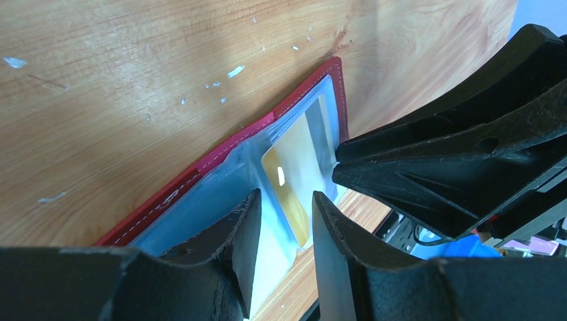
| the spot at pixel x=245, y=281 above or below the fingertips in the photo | Below. |
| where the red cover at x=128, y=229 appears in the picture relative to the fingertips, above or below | Below. |
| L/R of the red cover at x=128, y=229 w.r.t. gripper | Left. |
